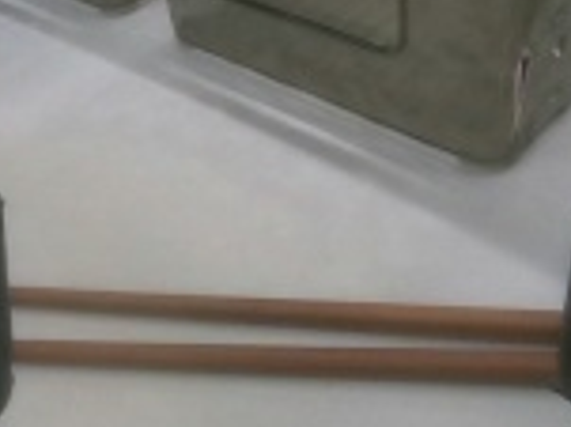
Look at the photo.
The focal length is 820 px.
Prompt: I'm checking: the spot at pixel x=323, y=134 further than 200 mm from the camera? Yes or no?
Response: yes

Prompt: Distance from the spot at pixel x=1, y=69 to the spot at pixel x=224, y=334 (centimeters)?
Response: 17.4 cm

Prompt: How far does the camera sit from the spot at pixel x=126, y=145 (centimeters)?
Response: 28.3 cm

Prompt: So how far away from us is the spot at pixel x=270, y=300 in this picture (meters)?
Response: 0.221 m

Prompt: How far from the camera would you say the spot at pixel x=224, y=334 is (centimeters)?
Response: 21.9 cm

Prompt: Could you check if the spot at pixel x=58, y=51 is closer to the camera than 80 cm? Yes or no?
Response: yes

